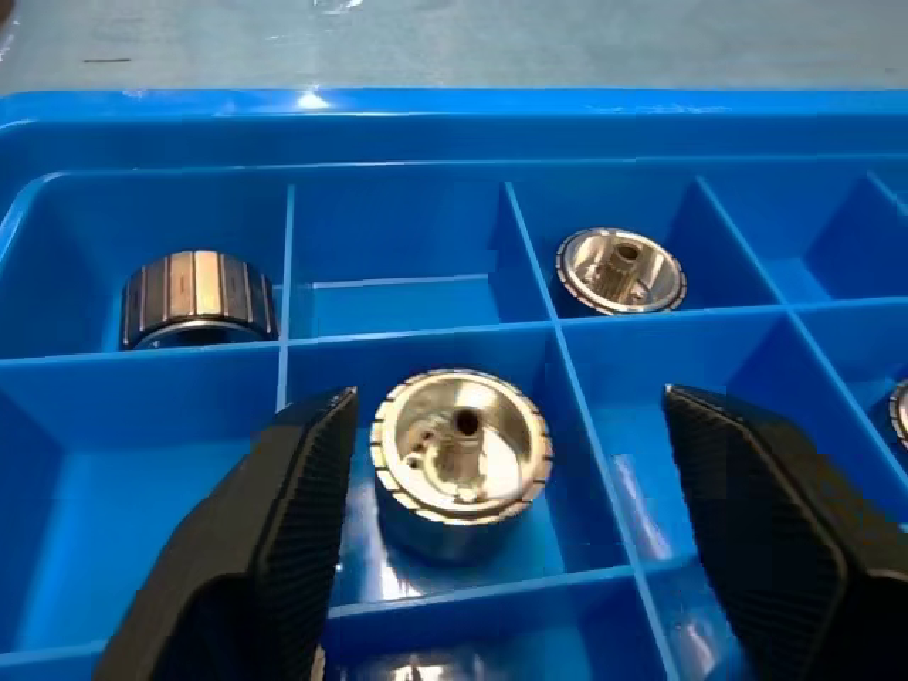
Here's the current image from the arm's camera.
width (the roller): 3.6 cm.
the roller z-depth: 11.3 cm.
